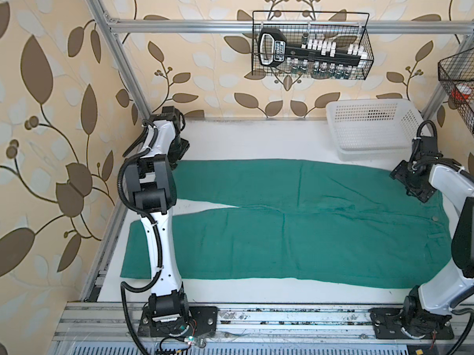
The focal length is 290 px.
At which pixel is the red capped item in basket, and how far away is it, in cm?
(460, 92), 82.6 cm
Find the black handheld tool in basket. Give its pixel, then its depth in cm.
(274, 48), 86.1 cm
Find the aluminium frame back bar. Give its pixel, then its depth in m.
(237, 26), 0.919 m
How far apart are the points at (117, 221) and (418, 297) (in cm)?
91.8
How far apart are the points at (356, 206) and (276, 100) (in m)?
0.53
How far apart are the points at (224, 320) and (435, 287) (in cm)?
52.4
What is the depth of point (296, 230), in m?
0.93
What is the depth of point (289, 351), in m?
0.72
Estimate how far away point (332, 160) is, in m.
1.10
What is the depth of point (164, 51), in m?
1.03
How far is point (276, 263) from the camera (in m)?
0.86
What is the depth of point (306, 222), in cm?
93.6
